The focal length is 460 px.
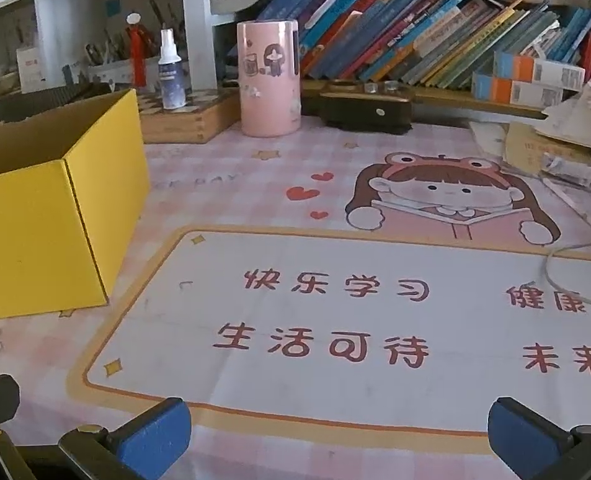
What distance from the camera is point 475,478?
0.635 ft

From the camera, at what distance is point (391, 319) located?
0.987 feet

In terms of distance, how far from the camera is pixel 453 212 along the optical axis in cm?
42.9

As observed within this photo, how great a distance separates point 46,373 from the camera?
0.272 metres

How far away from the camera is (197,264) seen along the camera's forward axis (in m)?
0.370

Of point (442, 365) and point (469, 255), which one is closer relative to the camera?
point (442, 365)

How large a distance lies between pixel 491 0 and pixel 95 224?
2.190 feet

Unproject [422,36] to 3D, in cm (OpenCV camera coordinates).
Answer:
(20.0, -34.2, 69.6)

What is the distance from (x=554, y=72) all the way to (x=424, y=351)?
0.579 metres

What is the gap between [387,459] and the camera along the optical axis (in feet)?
0.687

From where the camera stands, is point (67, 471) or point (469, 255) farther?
point (469, 255)

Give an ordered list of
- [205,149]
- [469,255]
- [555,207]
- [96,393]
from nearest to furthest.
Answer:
[96,393] < [469,255] < [555,207] < [205,149]

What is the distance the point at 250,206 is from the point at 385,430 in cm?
28.0

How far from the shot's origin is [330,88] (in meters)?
0.644

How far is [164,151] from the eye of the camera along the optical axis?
0.625 m

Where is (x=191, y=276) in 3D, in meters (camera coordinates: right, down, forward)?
(-0.081, 0.027, 0.356)

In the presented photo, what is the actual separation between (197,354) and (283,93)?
1.405ft

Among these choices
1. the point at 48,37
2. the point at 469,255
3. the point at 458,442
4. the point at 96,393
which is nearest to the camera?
the point at 458,442

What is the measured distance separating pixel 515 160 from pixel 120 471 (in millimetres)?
569

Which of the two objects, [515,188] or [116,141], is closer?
[116,141]

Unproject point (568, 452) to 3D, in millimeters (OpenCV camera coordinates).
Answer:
(49, 38, 67)

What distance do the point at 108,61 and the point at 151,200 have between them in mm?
615

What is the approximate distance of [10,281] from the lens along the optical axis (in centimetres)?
30.5
